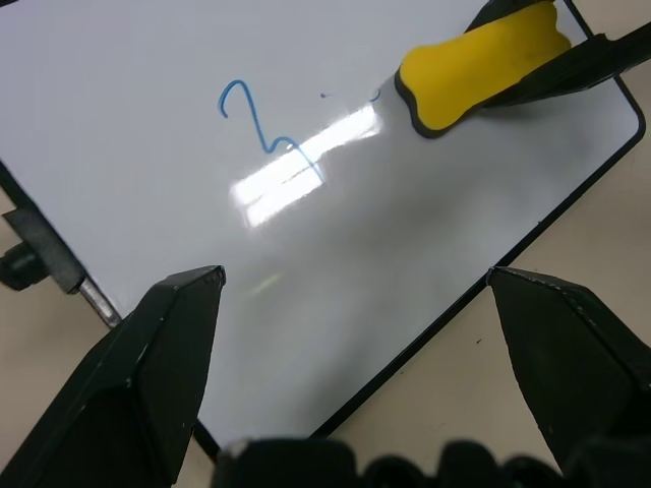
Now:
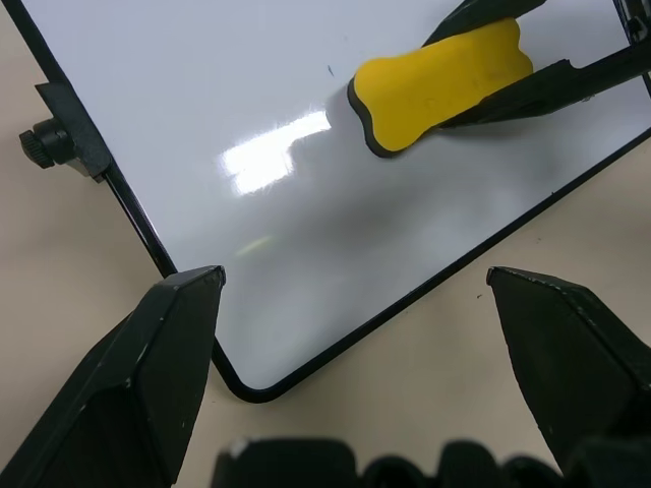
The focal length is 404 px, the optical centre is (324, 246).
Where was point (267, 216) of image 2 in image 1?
[243, 299]
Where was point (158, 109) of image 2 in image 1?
[123, 214]
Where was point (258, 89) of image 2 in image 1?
[220, 176]
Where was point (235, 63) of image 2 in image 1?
[193, 155]
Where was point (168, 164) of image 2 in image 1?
[139, 265]
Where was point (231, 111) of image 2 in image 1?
[195, 202]
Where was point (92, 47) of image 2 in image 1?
[53, 167]
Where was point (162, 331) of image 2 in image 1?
on the gripper
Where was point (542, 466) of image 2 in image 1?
on the gripper
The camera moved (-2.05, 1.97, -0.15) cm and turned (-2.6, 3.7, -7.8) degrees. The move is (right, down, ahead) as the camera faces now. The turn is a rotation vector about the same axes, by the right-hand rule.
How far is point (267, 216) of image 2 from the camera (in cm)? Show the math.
In image 1: (243, 299)
Lens distortion: small
Without the rotation = (243, 299) rotated by (2.6, -3.7, 7.8) degrees = (211, 268)
Parallax in x = 211 - 267 = -56 px
Pixels from centre = 211 - 324 = -113 px
Depth = (focal length * move right - pixels from centre * move ahead) / parallax = (404 * (-2.05) - (-113) * (-0.15)) / (-56) = (-828.2 - 16.95) / (-56) = -845.15 / (-56) = 15.1 cm
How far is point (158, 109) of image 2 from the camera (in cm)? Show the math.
In image 1: (123, 214)
Lens distortion: small
Without the rotation = (123, 214) rotated by (2.6, -3.7, 7.8) degrees = (96, 164)
Parallax in x = 96 - 158 = -62 px
Pixels from centre = 96 - 324 = -228 px
Depth = (focal length * move right - pixels from centre * move ahead) / parallax = (404 * (-2.05) - (-228) * (-0.15)) / (-62) = (-828.2 - 34.2) / (-62) = -862.4 / (-62) = 13.9 cm
